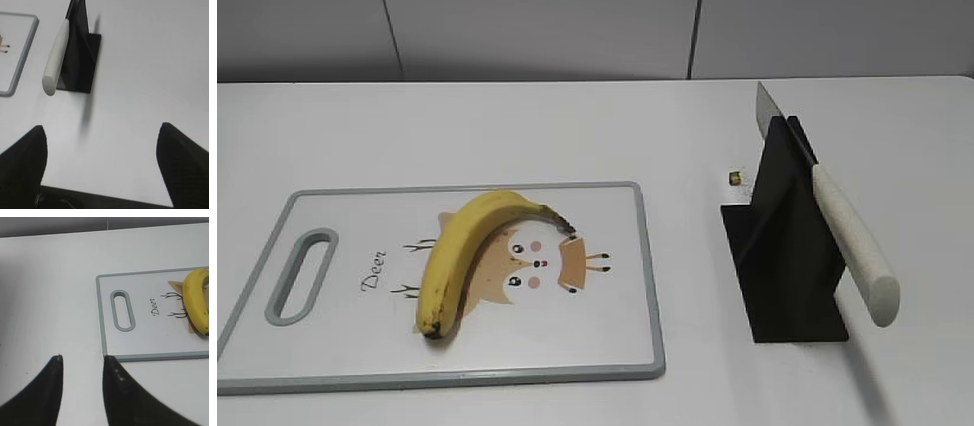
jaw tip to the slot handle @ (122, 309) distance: 13.2 in
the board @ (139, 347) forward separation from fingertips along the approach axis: 9.2 in
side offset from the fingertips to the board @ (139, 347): Right by 4.0 in
